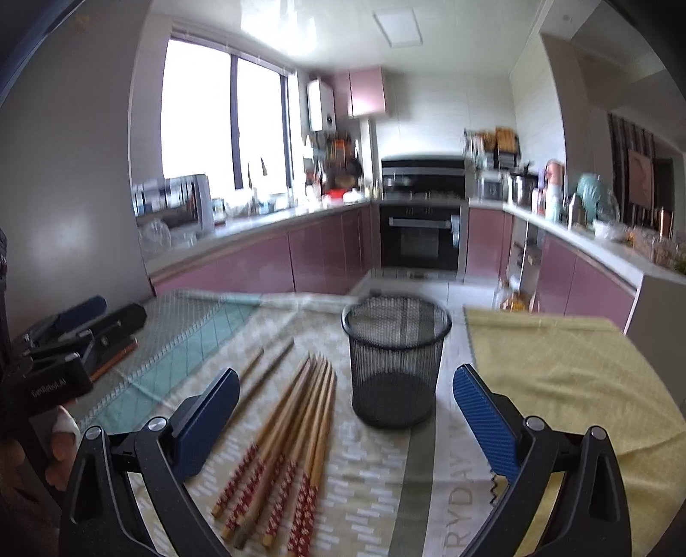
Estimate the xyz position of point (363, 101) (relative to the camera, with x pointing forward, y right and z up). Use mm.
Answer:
(2177, 191, 2026)

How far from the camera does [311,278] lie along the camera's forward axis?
1495 mm

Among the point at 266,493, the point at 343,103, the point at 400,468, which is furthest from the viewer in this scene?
the point at 343,103

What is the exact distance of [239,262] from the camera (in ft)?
3.062

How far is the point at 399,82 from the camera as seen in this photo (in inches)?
84.48

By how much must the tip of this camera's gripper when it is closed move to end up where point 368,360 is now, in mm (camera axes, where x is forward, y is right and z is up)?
(61, 16, -11)

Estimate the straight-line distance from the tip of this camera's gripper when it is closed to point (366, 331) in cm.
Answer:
11.2

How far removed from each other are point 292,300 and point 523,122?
9.003 ft

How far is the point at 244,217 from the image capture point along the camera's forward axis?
151.5cm

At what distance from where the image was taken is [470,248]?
7.158ft

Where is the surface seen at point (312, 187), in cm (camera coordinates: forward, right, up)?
(228.8, -30.2, 101.5)

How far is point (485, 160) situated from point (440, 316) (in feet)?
9.029

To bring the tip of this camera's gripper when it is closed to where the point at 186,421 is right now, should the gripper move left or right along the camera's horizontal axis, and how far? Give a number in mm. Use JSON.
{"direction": "left", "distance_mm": 52}

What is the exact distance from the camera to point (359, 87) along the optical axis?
6.943 feet

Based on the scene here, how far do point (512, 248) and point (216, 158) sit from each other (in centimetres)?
227.4

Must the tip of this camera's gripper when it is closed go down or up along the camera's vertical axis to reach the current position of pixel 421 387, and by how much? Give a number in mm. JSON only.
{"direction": "down", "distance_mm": 38}

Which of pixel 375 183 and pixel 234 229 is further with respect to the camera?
pixel 375 183

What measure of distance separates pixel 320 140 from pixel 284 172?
0.539 m

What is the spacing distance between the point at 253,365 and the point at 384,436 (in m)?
0.187

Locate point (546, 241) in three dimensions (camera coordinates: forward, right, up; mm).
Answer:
(1002, 991, 276)

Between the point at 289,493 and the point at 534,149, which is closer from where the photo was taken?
the point at 289,493

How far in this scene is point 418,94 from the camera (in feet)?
7.050

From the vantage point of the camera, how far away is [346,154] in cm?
263.2

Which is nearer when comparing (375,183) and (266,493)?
(266,493)

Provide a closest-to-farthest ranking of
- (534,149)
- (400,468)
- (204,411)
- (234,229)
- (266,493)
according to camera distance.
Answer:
1. (204,411)
2. (266,493)
3. (400,468)
4. (234,229)
5. (534,149)

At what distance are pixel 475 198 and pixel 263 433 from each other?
111.33 inches

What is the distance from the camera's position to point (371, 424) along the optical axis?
0.219 meters
